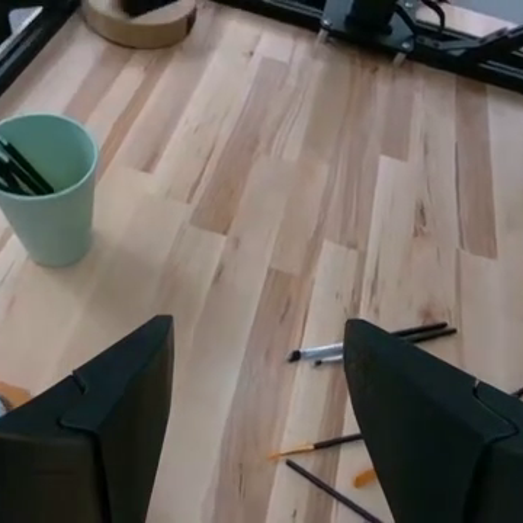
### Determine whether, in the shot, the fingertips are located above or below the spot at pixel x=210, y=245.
below

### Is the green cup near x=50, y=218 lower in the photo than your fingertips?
no

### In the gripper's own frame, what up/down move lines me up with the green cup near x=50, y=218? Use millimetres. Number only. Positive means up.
-27

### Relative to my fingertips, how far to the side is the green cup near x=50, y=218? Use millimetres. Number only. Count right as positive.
-131

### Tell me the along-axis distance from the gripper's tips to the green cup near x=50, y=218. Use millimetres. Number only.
227

